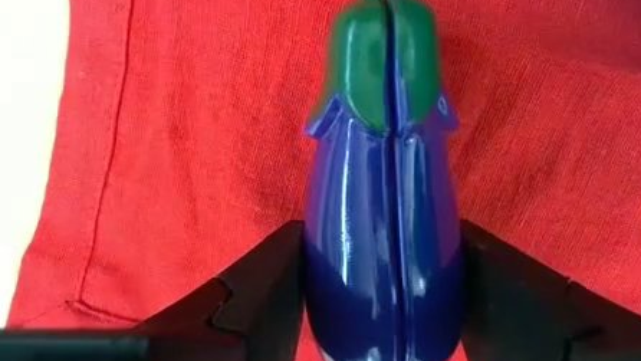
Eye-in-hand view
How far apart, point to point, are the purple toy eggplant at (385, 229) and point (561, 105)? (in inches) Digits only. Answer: 1.8
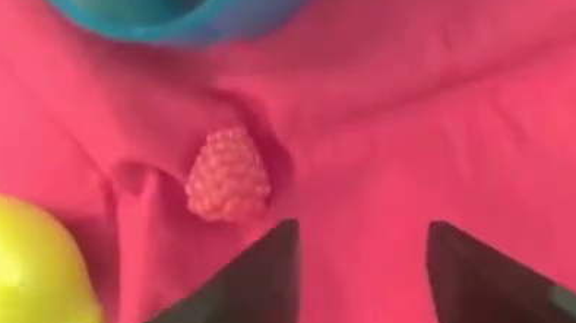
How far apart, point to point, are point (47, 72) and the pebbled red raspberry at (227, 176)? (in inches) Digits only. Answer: 2.4
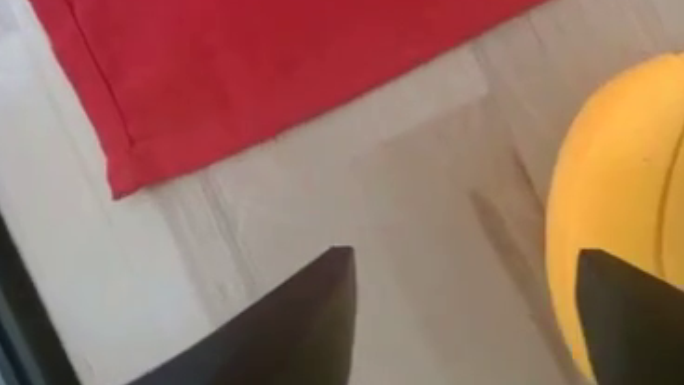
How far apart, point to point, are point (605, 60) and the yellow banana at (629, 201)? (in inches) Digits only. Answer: 1.7
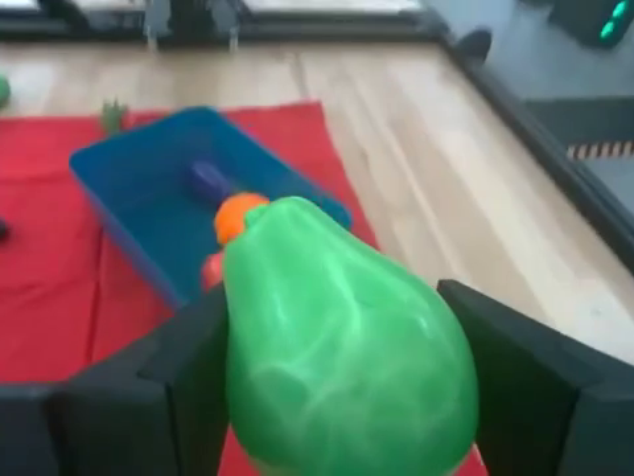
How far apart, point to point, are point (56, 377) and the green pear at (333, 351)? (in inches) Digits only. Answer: 10.2
